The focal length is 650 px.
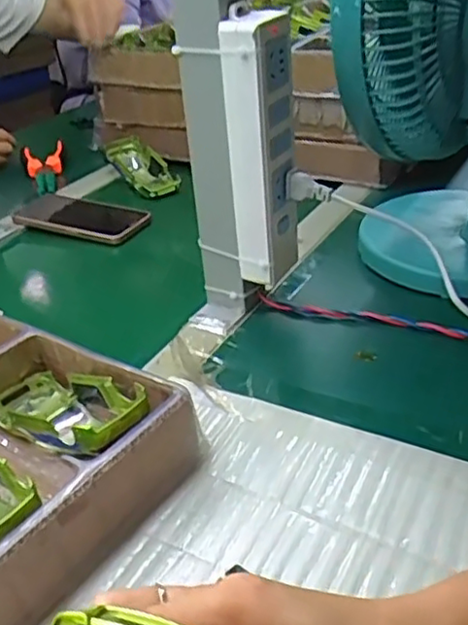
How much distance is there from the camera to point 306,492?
15.37 inches

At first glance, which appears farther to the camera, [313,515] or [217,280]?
[217,280]

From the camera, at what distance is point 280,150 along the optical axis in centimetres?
49.8

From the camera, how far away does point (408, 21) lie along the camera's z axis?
0.497 meters

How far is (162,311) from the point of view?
1194mm

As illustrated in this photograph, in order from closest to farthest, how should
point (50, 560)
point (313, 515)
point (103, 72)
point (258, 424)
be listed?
point (50, 560)
point (313, 515)
point (258, 424)
point (103, 72)

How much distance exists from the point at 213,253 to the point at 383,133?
0.176m

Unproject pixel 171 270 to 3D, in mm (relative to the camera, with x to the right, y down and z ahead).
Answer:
(-105, -69, 1103)

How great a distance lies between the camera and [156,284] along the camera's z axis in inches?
45.07

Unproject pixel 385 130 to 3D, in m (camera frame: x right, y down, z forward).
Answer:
(0.127, -0.152, 0.553)

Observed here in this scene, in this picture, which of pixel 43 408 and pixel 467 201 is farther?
pixel 467 201

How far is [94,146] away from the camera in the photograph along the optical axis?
39.08 inches

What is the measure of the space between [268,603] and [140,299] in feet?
3.296

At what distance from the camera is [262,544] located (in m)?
0.360

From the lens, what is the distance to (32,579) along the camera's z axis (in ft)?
1.062

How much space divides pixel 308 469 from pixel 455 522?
9.2 centimetres

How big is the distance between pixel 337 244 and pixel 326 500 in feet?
1.158

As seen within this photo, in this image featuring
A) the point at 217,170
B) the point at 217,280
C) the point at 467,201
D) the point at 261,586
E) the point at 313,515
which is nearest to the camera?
the point at 261,586

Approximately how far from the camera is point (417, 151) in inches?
22.86

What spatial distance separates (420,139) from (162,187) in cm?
40.6

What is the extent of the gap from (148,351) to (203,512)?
0.902m

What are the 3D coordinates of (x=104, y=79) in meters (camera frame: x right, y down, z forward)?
(-0.182, -0.327, 0.937)

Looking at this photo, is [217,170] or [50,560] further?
[217,170]
